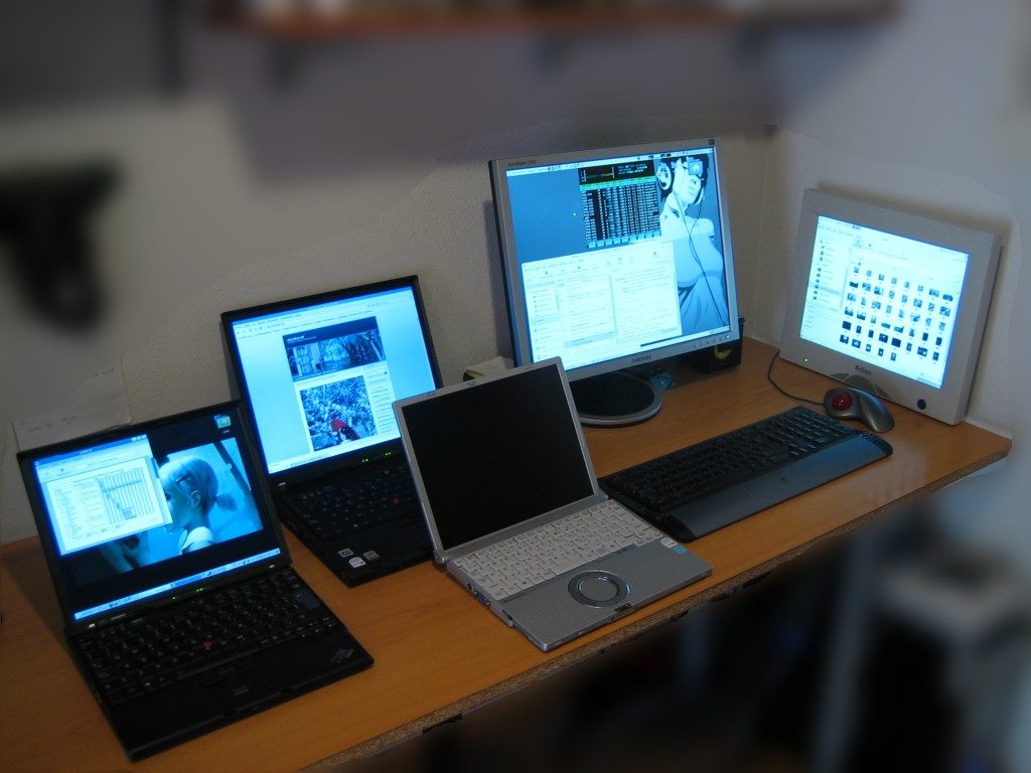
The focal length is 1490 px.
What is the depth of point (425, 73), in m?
1.923
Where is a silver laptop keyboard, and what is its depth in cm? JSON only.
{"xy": [556, 549], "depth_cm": 176.7}
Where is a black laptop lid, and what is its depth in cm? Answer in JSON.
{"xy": [151, 512], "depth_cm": 168.0}
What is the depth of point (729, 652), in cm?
187.2
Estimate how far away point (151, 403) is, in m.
1.871
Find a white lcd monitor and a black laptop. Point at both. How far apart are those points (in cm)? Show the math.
White lcd monitor: pixel (615, 266), depth ≈ 205.0 cm
Black laptop: pixel (178, 580), depth ≈ 168.2 cm
Gap across the image ≈ 64.6 cm
Depth gap = 205.0 - 168.2 = 36.8 cm
Distance = √(gap across the image² + depth gap²) = √(64.6² + 36.8²) = 74.3 cm
